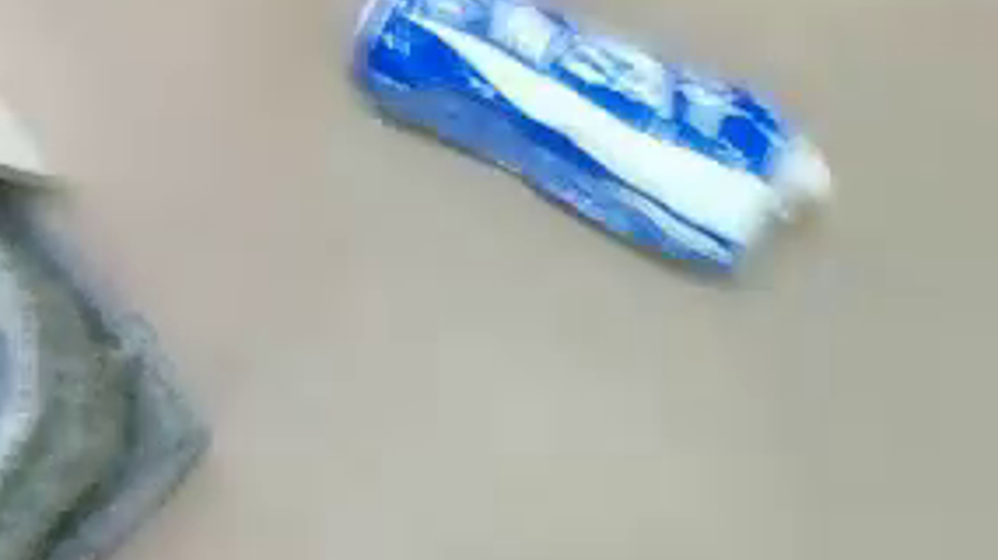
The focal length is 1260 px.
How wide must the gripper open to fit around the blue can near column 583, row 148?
0.054 metres
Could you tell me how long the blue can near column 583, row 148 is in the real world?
0.136 metres
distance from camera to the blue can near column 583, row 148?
0.351 metres
